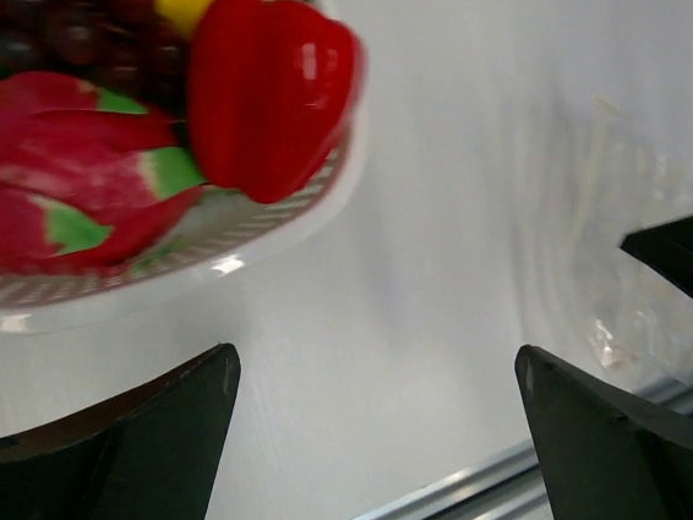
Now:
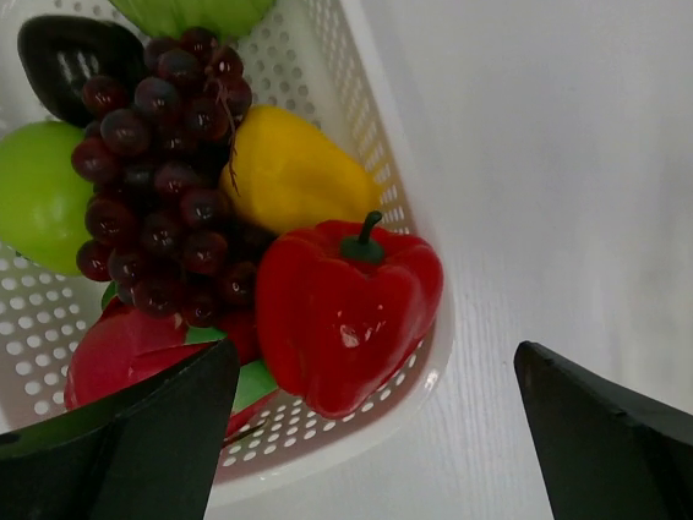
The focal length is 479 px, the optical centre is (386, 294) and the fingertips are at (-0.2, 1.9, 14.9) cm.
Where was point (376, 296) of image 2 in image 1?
[334, 49]
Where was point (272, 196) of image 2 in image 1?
out of view
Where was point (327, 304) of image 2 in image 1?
[287, 53]
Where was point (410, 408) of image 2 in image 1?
[331, 209]
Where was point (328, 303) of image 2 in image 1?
[288, 52]
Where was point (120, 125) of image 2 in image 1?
out of view
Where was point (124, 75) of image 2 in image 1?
out of view
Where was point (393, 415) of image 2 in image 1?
[313, 214]
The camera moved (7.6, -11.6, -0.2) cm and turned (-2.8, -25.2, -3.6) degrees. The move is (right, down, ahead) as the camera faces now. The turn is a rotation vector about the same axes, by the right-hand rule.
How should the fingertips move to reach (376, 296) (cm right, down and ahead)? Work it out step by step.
In image 1: (334, 49)
Lens distortion: small
With the camera's turn undone = (334, 49) rotated by (2.8, 25.2, 3.6) degrees = (571, 7)
Shift in y = 7 - 296 = -289 px
Pixels from centre = 7 - 294 = -287 px
Depth = (focal length * move down - pixels from centre * move ahead) / shift = (479 * (-11.6) - (-287) * (-0.2)) / (-289) = (-5556.4 - 57.4) / (-289) = -5613.8 / (-289) = 19.4 cm
Right of the camera = (x - centre x) * depth / focal length = (376 - 386) * 19.4 / 479 = -0.4 cm
Down from the camera = (y - centre y) * depth / focal length = (296 - 294) * 19.4 / 479 = 0.1 cm
Offset = (right, down, depth) - fingertips = (-0.4, 0.1, 19.4) - (-0.2, 1.9, 14.9) = (-0.2, -1.8, 4.5) cm
Between the fingers? no
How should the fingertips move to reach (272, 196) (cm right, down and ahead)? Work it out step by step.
In image 1: out of view, so can't triangulate
Depth: about 24.2 cm
Right of the camera = (x - centre x) * depth / focal length = (272 - 386) * 24.2 / 479 = -5.8 cm
Down from the camera = (y - centre y) * depth / focal length = (196 - 294) * 24.2 / 479 = -5.0 cm
Offset = (right, down, depth) - fingertips = (-5.8, -5.0, 24.2) - (-0.2, 1.9, 14.9) = (-5.6, -6.9, 9.3) cm
Between the fingers? no
